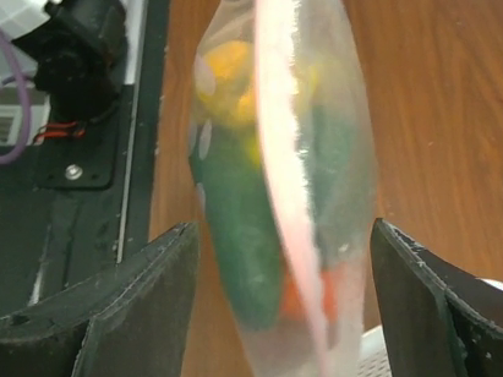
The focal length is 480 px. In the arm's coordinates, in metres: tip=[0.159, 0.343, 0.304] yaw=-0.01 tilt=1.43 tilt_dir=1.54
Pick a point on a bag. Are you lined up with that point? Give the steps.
Bag: at (283, 167)
Going straight down, the gripper lands at: (284, 229)
Gap right in the image ≈ -0.002 m
Gap up in the image ≈ 0.016 m
Image right, in the arm's axes = (cos(yaw), sin(yaw)) = (cos(-0.01), sin(-0.01)) = (1.000, -0.010)
Image up, in the arm's axes = (-sin(yaw), cos(yaw)) = (0.010, 1.000)
Move = gap right × image right + gap up × image up = -0.002 × (1.000, -0.010) + 0.016 × (0.010, 1.000) = (-0.002, 0.016) m
Goal = tip + move = (0.159, 0.343) + (-0.002, 0.016) = (0.157, 0.359) m
Length of the move = √((-0.002)² + 0.016²) = 0.016 m
Lined up (within 0.02 m)? 0.016 < 0.02, so yes
